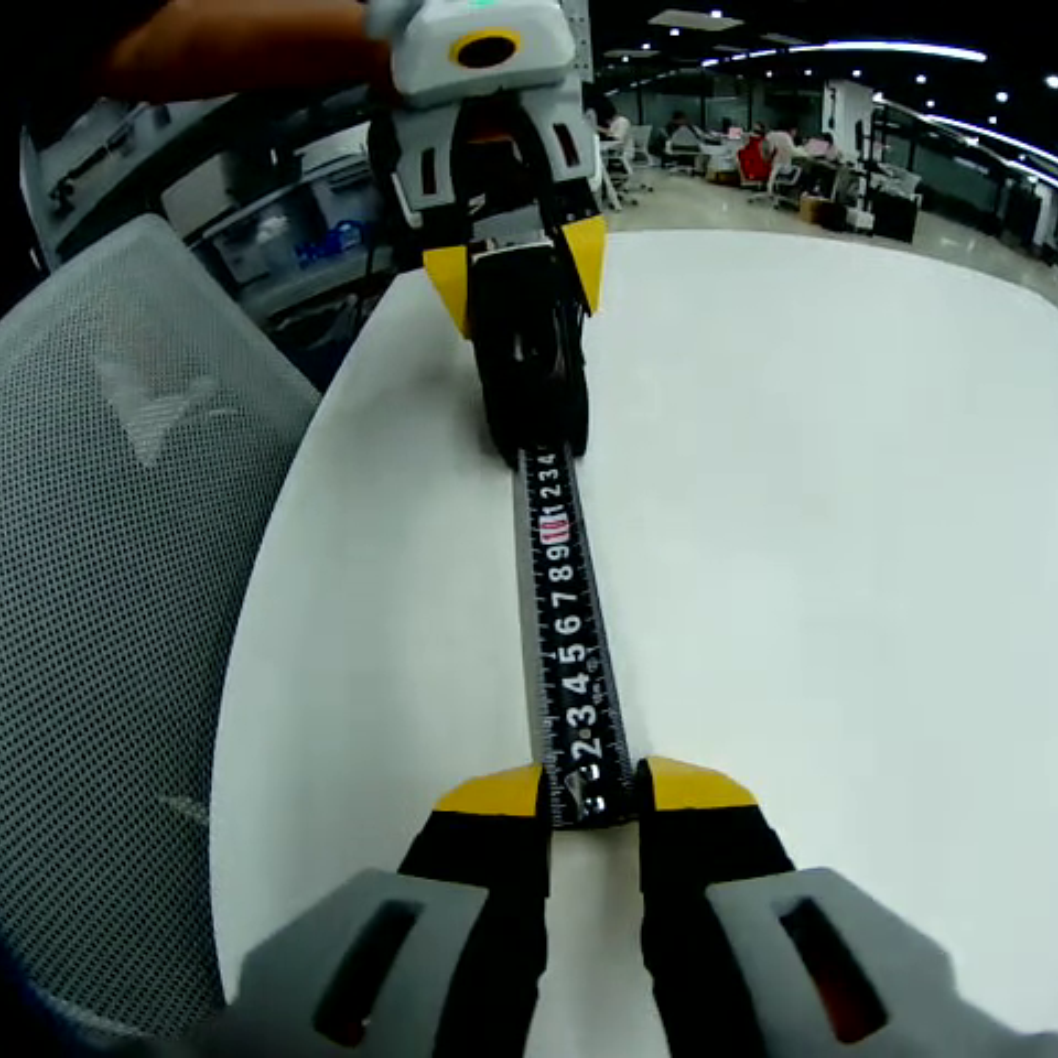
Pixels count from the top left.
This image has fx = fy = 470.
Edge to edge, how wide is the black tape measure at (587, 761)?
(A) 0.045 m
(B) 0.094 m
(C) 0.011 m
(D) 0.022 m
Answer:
(D)
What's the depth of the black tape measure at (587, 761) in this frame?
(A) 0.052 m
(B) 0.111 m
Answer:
(B)
